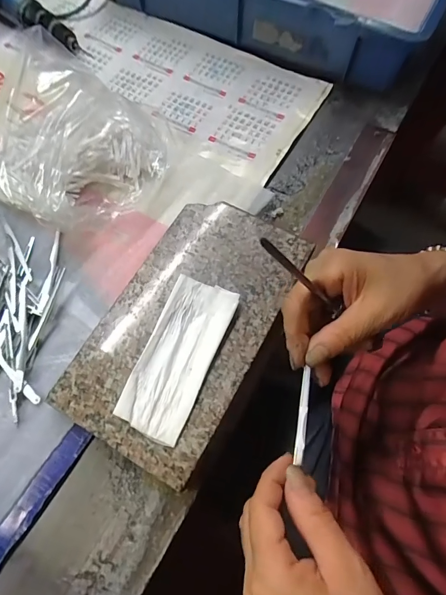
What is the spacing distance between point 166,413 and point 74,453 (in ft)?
0.307

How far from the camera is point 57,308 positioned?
35.0cm

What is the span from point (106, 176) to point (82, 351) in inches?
8.06

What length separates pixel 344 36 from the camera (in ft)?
1.426

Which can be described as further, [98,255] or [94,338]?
[98,255]

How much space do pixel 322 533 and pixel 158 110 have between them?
477 mm

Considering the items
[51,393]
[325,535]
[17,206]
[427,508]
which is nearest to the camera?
[325,535]

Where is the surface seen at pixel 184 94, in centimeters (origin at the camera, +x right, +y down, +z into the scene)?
(-5.1, -25.9, 48.5)

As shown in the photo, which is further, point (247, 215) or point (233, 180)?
point (233, 180)

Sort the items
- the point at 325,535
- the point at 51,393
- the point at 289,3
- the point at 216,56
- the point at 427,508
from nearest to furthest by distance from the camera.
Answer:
the point at 325,535
the point at 427,508
the point at 51,393
the point at 289,3
the point at 216,56

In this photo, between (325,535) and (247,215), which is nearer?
(325,535)

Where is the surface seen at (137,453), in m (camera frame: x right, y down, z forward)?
(-0.066, 0.120, 0.271)

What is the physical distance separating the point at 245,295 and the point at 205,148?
209 mm

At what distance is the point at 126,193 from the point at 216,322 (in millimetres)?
197

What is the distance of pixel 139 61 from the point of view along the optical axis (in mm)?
510

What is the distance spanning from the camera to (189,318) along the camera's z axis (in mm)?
312

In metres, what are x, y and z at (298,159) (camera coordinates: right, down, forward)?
(0.085, -0.155, 0.432)

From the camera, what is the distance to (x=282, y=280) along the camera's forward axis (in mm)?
332

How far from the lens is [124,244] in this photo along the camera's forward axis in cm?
38.2

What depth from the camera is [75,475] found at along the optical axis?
291 mm

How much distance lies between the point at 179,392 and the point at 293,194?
0.253 m

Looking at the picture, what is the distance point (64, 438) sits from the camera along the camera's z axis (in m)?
0.301

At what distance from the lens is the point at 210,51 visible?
0.517m
